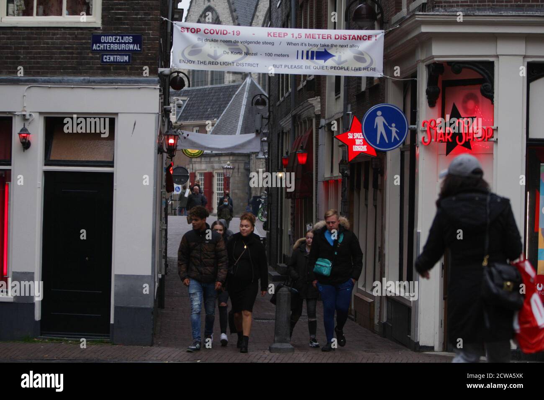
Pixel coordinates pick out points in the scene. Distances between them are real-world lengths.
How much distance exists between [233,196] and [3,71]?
2354 inches

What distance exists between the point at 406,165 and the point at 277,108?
1740 cm

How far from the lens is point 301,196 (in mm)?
21812

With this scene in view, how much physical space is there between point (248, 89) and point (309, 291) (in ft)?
211

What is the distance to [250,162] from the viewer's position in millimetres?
71438

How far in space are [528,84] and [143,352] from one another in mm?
6396

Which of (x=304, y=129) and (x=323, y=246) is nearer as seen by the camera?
(x=323, y=246)

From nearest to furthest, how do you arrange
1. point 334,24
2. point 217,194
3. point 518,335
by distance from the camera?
1. point 518,335
2. point 334,24
3. point 217,194

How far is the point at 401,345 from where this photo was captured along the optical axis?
1245cm

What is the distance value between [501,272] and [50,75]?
798 centimetres

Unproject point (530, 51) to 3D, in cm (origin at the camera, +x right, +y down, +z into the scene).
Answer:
(353, -202, 1095)

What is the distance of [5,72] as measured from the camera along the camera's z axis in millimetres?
11664

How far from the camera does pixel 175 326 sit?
13.7 meters

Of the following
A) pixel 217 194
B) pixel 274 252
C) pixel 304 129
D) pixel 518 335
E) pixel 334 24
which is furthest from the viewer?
pixel 217 194

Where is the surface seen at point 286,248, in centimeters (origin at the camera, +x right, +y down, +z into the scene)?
(49, 158, 2630)

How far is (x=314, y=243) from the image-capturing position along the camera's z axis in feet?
37.2

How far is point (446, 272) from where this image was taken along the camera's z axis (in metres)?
11.5

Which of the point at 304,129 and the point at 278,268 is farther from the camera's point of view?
the point at 304,129

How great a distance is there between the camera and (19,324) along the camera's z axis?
1159cm

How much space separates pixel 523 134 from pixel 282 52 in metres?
3.52

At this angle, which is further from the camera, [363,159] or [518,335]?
[363,159]

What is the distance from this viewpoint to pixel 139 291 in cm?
1135

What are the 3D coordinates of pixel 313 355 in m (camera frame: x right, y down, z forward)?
(0.56, 2.12, 10.96)
